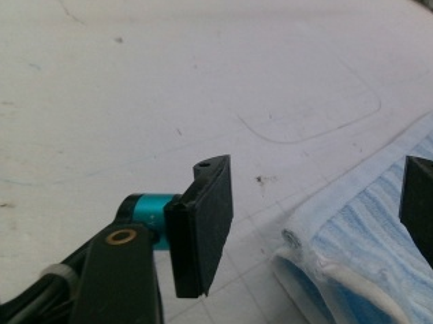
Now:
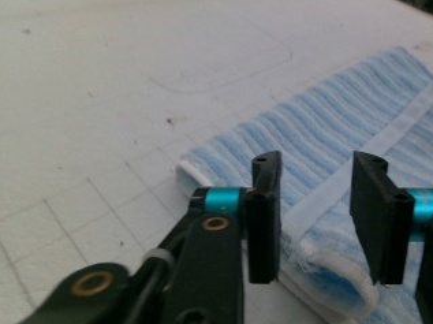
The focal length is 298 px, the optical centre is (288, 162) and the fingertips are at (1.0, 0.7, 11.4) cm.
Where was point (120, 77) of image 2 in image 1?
[209, 112]
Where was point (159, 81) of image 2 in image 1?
[247, 122]
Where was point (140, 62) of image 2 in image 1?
[228, 93]
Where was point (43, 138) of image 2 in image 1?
[130, 186]
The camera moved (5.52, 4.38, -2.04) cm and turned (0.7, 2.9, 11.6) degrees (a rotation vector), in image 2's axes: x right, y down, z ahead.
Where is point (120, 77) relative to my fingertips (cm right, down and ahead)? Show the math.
Same point in image 1: (209, 112)
Lens distortion: small
With the camera's turn undone = (209, 112) rotated by (-0.7, -2.9, -11.6) degrees = (185, 134)
Parallax in x = 185 - 120 = 65 px
Pixels from centre = 185 - 288 = -103 px
Depth = (focal length × move right - pixels from centre × move ahead) / parallax = (298 × 5.52 - (-103) × (-2.04)) / 65 = (1644.96 - 210.12) / 65 = 1434.84 / 65 = 22.1 cm
Right of the camera ≈ -12.6 cm
Down from the camera ≈ -6.4 cm
From the fingertips = (right, down, depth) - fingertips = (-12.6, -6.4, 22.1) - (1.0, 0.7, 11.4) = (-13.6, -7.1, 10.7) cm
Is that point where the fingertips would close? no
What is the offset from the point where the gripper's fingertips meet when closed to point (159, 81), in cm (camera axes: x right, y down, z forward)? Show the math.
Same point in image 1: (247, 122)
Lens distortion: small
With the camera's turn undone = (247, 122) rotated by (-0.7, -2.9, -11.6) degrees = (225, 136)
Parallax in x = 225 - 159 = 66 px
Pixels from centre = 225 - 288 = -63 px
Depth = (focal length × move right - pixels from centre × move ahead) / parallax = (298 × 5.52 - (-63) × (-2.04)) / 66 = (1644.96 - 128.52) / 66 = 1516.44 / 66 = 23.0 cm
Right of the camera = (x - centre x) × depth / focal length = (159 - 288) × 23.0 / 298 = -10.0 cm
Down from the camera = (y - centre y) × depth / focal length = (81 - 162) × 23.0 / 298 = -6.3 cm
From the fingertips = (right, down, depth) - fingertips = (-10.0, -6.3, 23.0) - (1.0, 0.7, 11.4) = (-11.0, -7.0, 11.6) cm
Is that point where the fingertips would close? no
